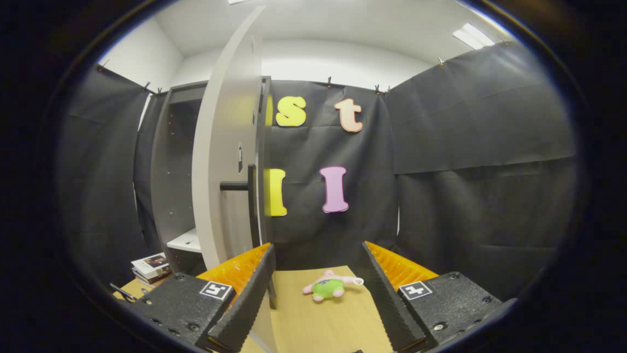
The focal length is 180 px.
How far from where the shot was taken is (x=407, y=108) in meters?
0.925

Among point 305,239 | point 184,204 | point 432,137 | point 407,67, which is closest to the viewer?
point 184,204

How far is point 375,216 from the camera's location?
3.474 feet

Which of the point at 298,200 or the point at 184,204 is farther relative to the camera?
the point at 298,200

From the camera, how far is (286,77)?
1.032 m

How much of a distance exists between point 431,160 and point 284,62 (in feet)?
4.141

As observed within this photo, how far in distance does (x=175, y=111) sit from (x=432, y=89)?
4.174 feet

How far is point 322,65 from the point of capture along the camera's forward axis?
1.086 m

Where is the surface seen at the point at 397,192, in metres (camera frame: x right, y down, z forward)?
(0.572, 0.124, 1.086)

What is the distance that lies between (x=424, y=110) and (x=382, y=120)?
0.337 meters

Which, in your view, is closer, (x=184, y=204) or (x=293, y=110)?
(x=184, y=204)

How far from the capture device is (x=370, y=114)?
1.085 metres

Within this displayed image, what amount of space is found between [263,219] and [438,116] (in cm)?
100.9

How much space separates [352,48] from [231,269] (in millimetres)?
1811

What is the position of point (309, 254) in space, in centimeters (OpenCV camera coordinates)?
(-2.8, 54.8, 97.8)

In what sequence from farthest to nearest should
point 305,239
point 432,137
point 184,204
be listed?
point 305,239 → point 432,137 → point 184,204

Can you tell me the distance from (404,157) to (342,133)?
17.13 inches

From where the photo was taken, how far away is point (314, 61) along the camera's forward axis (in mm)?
1079

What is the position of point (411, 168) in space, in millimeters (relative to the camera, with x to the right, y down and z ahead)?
(606, -56, 955)

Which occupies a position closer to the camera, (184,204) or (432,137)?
(184,204)

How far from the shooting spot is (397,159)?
1.054 meters

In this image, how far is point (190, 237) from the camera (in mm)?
518

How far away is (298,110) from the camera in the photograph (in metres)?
1.001
